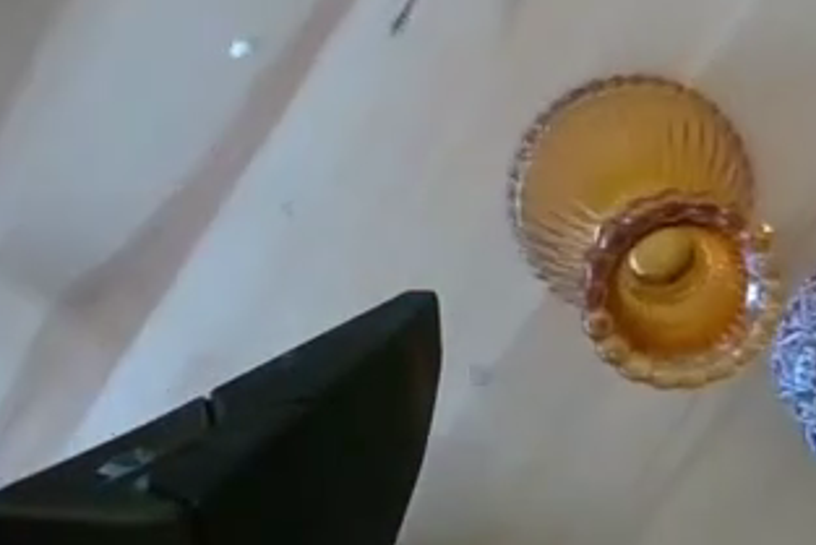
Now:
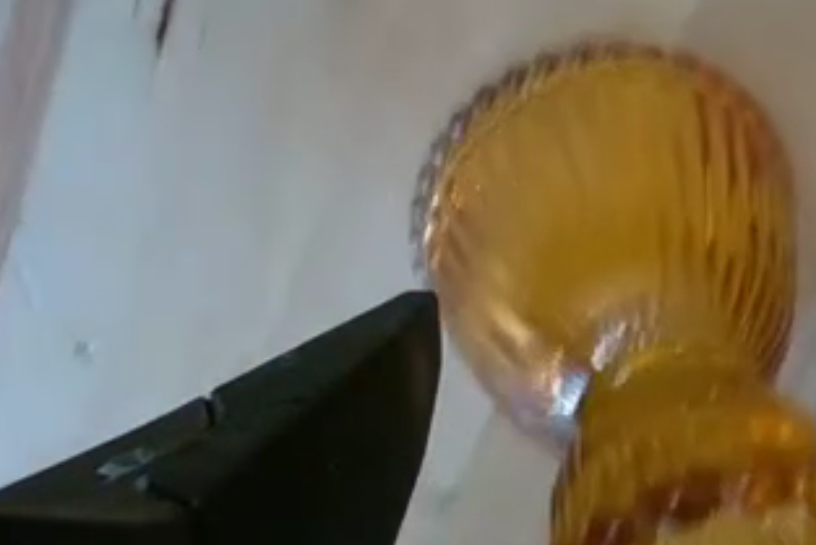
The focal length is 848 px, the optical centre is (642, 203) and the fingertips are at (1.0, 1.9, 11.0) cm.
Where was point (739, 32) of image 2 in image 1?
[735, 83]
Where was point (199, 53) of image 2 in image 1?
[415, 40]
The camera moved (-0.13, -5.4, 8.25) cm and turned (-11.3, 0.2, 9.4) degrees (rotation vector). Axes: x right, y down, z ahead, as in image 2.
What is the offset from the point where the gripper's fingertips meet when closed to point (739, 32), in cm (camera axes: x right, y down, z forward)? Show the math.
In image 1: (735, 83)
Lens distortion: small
Without the rotation = (735, 83) rotated by (11.3, -0.2, -9.4) degrees = (701, -108)
Parallax in y = -108 − 32 = -140 px
Pixels from centre = -108 − 203 = -311 px
Depth = (focal length × move down − pixels from centre × move ahead) ÷ parallax = (848 × (-5.4) − (-311) × 8.25) ÷ (-140) = (-4579.2 − (-2565.75)) ÷ (-140) = -2013.45 ÷ (-140) = 14.4 cm
Right of the camera = (x − centre x) × depth ÷ focal length = (739 − 642) × 14.4 ÷ 848 = 1.6 cm
Down from the camera = (y − centre y) × depth ÷ focal length = (32 − 203) × 14.4 ÷ 848 = -2.9 cm
Offset = (right, down, depth) − fingertips = (1.6, -2.9, 14.4) − (1.0, 1.9, 11.0) = (0.6, -4.8, 3.4) cm
Would the fingertips close on that exact spot? no
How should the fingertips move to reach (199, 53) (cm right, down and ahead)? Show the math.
In image 1: (415, 40)
Lens distortion: small
Without the rotation = (415, 40) rotated by (11.3, -0.2, -9.4) degrees = (360, -99)
Parallax in x = 360 − 199 = 161 px
Pixels from centre = 360 − 642 = -282 px
Depth = (focal length × move right − pixels from centre × move ahead) ÷ parallax = (848 × (-0.13) − (-282) × 8.25) ÷ 161 = (-110.24 − (-2326.5)) ÷ 161 = 2216.26 ÷ 161 = 13.8 cm
Right of the camera = (x − centre x) × depth ÷ focal length = (199 − 642) × 13.8 ÷ 848 = -7.2 cm
Down from the camera = (y − centre y) × depth ÷ focal length = (53 − 203) × 13.8 ÷ 848 = -2.4 cm
Offset = (right, down, depth) − fingertips = (-7.2, -2.4, 13.8) − (1.0, 1.9, 11.0) = (-8.2, -4.3, 2.8) cm
Would the fingertips close on that exact spot? no
